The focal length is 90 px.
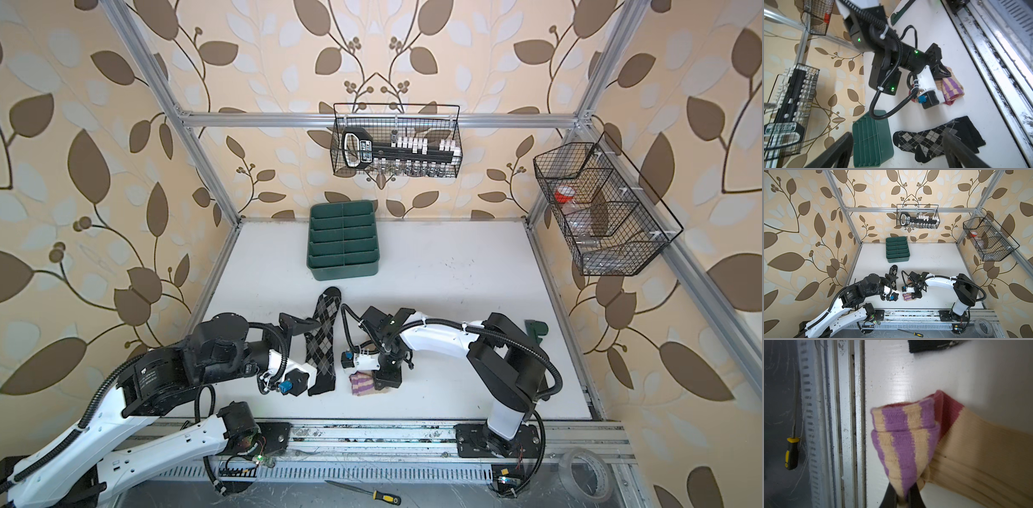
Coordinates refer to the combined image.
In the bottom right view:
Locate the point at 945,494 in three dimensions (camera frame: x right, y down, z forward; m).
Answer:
(0.051, 0.080, 0.110)

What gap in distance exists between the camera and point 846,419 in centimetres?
14.4

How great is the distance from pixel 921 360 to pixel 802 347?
0.644 feet

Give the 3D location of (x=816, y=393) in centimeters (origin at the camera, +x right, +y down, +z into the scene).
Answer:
(-14.2, -4.3, 15.5)

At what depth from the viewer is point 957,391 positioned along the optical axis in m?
0.10

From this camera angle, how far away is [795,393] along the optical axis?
17.2 cm

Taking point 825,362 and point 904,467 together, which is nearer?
point 904,467

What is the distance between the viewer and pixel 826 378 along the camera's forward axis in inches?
5.74

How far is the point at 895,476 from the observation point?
6.3 centimetres

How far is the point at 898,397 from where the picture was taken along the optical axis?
0.12 m

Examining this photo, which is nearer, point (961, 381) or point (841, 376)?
point (961, 381)

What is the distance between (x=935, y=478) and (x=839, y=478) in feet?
0.53

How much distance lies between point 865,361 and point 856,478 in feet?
0.55

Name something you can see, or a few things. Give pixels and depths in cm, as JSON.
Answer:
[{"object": "beige sock", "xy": [909, 434], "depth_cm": 5.8}]

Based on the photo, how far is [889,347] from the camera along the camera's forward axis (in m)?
0.11

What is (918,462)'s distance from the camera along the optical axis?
0.06 meters

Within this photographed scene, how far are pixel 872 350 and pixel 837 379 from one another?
68mm

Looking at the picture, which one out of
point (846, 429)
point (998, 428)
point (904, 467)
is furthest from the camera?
point (846, 429)
